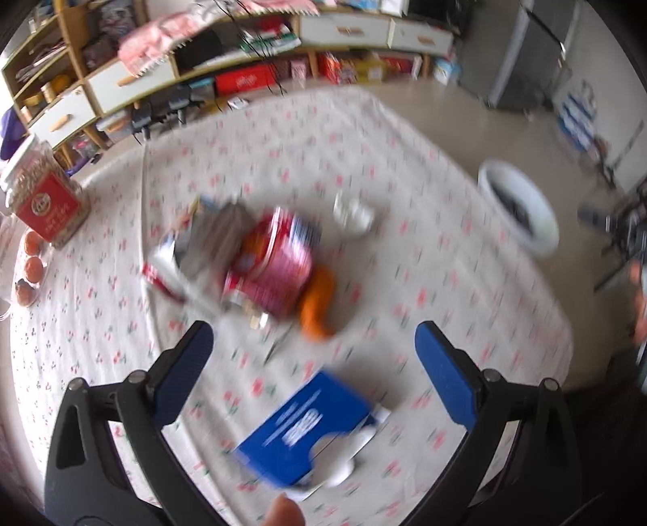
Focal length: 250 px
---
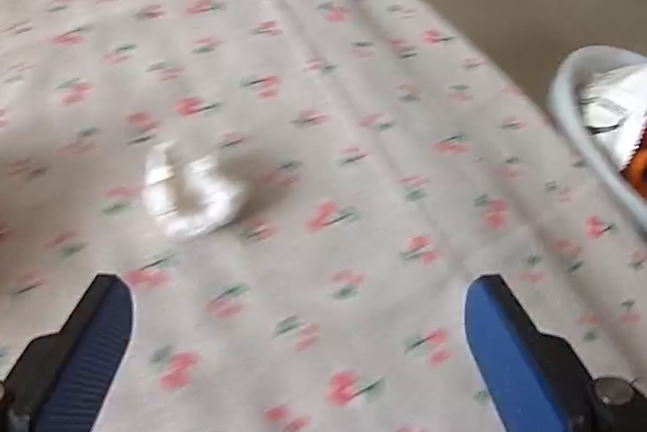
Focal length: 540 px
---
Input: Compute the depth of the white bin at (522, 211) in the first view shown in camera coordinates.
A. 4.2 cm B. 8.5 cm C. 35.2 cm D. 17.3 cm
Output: C.
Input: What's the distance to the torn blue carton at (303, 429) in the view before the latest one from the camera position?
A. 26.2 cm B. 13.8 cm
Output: B.
